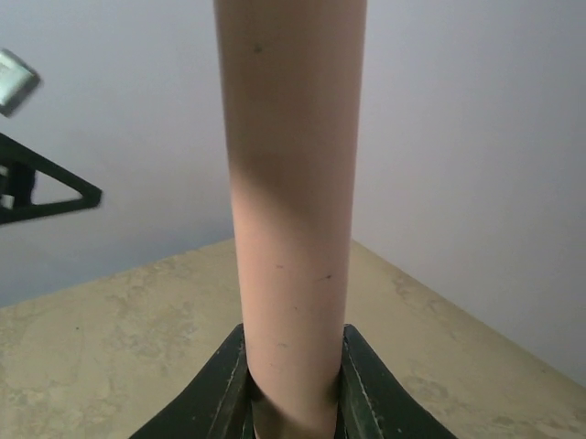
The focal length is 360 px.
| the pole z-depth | 5 cm |
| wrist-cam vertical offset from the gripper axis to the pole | up 7 cm |
